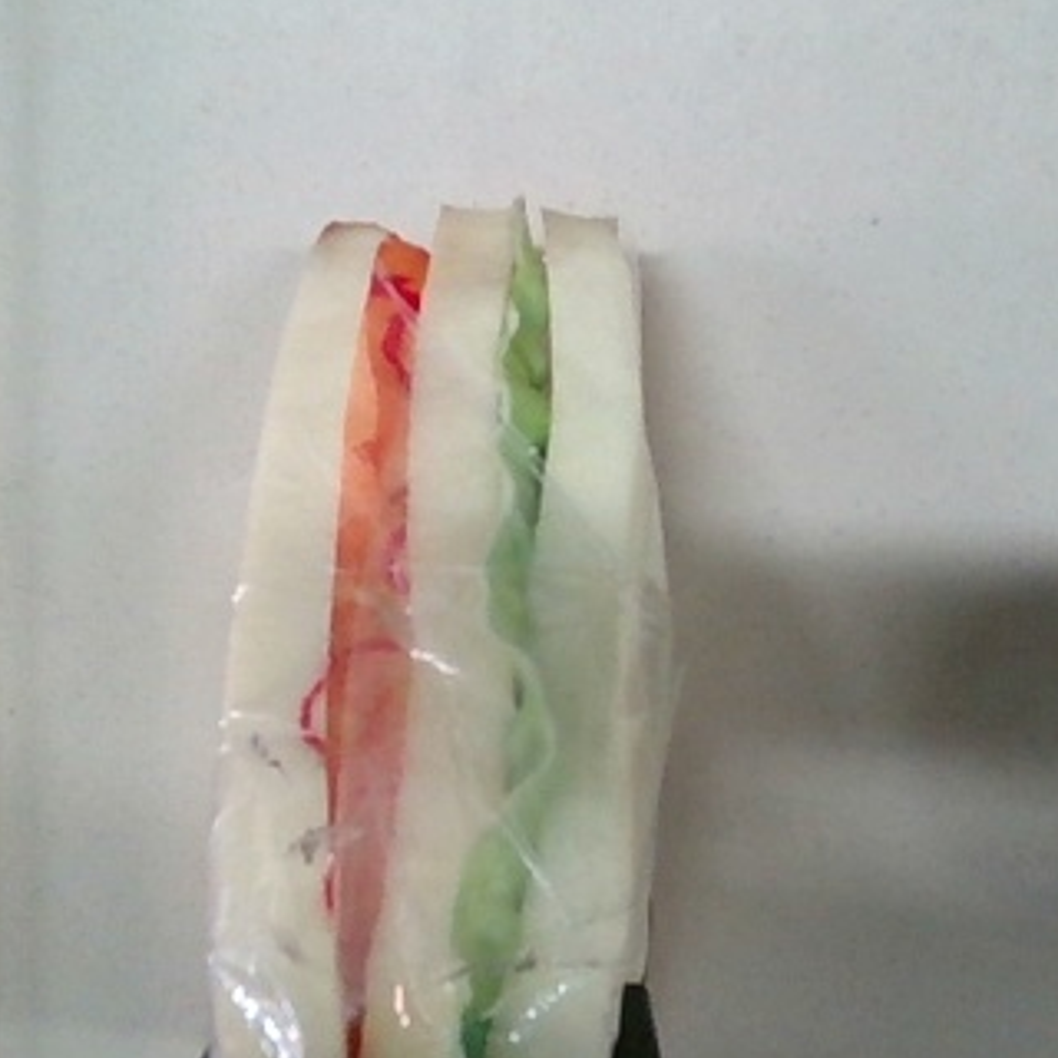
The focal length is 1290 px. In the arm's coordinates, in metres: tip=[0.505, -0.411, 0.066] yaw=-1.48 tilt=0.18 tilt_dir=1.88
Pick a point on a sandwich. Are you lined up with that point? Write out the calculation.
Sandwich: pixel (441, 798)
Where the gripper would land: (427, 991)
Error right in the picture: about 0.009 m
Error up in the picture: about 0.037 m
Picture right, in the arm's axes = (cos(yaw), sin(yaw)) = (cos(-1.48), sin(-1.48)) = (0.091, -0.996)
Picture up, in the arm's axes = (-sin(yaw), cos(yaw)) = (0.996, 0.091)
Move = error right * picture right + error up * picture up = 0.009 * (0.091, -0.996) + 0.037 * (0.996, 0.091) = (0.038, -0.006) m
Goal = tip + move = (0.505, -0.411) + (0.038, -0.006) = (0.543, -0.417) m
Length of the move = sqrt(0.038^2 + (-0.006)^2) = 0.038 m
Lined up (within 0.02 m)? 0.038 >= 0.02, so no
